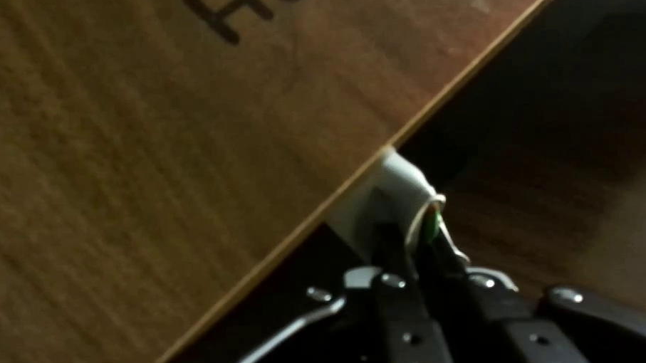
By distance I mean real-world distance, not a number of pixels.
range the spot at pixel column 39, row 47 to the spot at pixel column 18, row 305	0.054 metres
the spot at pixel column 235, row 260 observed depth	0.101 metres
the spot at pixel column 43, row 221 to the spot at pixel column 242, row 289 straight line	0.039 metres
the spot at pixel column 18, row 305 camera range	0.089 metres
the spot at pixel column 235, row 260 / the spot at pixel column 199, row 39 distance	0.052 metres
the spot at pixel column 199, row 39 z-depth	0.120 metres
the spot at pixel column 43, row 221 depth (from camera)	0.096 metres
